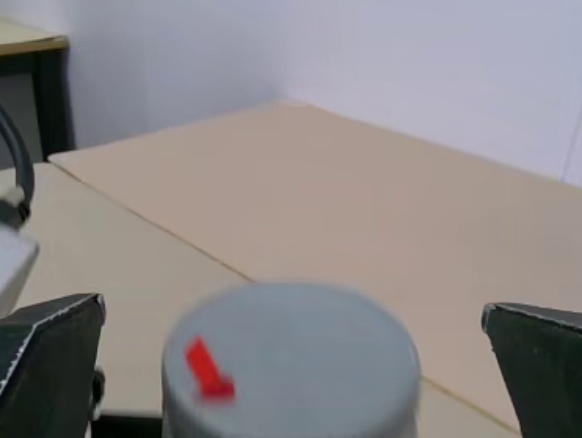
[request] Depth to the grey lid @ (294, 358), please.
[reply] roughly 11 centimetres
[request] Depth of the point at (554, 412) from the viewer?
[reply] roughly 8 centimetres
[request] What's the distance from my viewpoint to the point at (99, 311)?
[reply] roughly 10 centimetres
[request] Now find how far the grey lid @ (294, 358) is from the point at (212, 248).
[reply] roughly 40 centimetres
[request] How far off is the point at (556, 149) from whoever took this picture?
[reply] roughly 70 centimetres
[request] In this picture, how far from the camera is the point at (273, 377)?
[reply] roughly 10 centimetres
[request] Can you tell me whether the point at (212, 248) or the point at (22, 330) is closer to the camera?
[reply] the point at (22, 330)
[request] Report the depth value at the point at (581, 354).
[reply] roughly 8 centimetres
